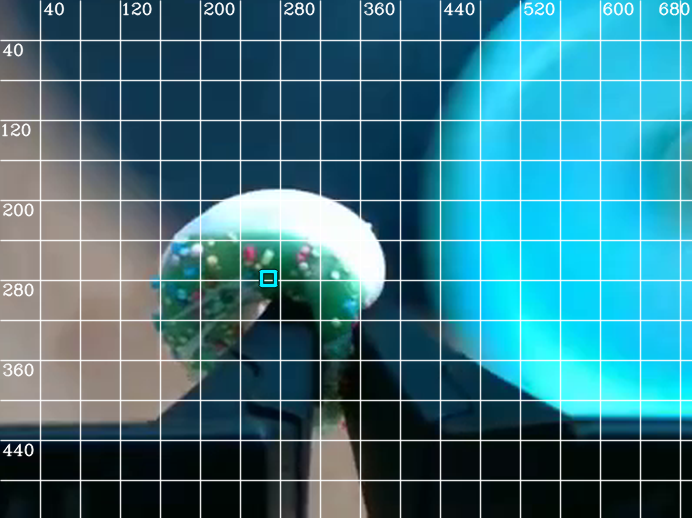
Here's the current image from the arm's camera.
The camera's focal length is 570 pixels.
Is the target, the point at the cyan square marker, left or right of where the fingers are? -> left
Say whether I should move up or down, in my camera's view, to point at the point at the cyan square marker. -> up
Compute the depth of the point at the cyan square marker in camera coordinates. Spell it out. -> four inches
